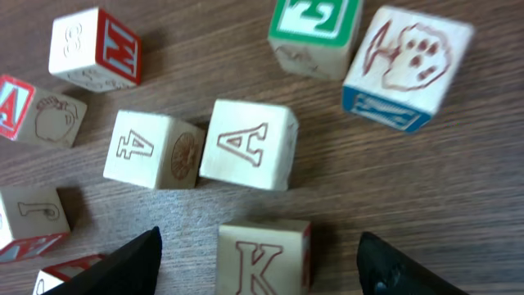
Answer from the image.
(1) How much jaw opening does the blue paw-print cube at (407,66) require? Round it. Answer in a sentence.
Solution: For the blue paw-print cube at (407,66), the width is 3 cm.
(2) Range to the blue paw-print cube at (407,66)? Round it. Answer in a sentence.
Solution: From the viewpoint of this photo, the blue paw-print cube at (407,66) is 9 cm away.
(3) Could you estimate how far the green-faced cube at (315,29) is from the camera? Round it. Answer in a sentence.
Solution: Measured from the camera, the green-faced cube at (315,29) is 10 cm away.
